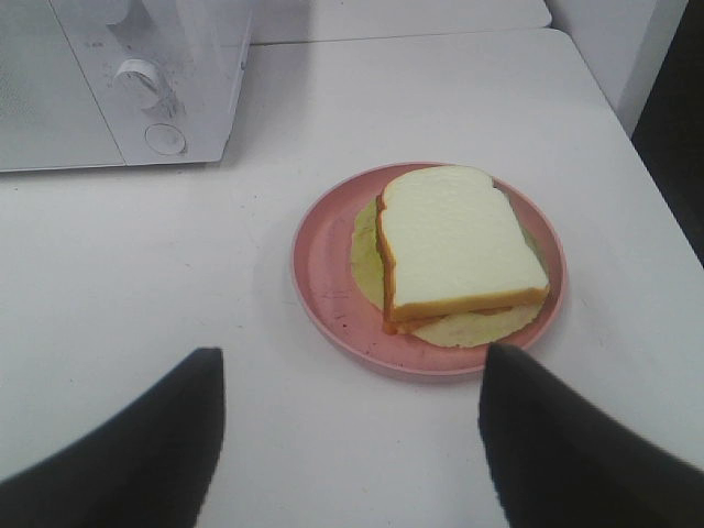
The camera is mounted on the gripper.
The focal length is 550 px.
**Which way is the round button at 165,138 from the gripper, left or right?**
left

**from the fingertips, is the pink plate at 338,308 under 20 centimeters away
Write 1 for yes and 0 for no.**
0

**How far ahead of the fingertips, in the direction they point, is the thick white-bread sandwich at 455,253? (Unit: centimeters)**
26.3

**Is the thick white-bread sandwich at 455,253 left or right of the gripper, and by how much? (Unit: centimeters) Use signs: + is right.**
+8.1

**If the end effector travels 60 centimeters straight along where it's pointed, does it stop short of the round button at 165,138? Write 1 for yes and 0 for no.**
0

